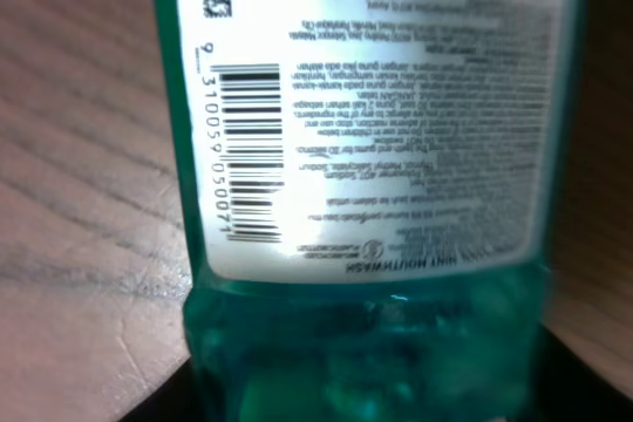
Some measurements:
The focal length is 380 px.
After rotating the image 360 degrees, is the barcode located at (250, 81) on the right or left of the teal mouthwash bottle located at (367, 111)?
Left.
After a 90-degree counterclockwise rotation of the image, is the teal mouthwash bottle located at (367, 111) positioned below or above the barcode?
Above.
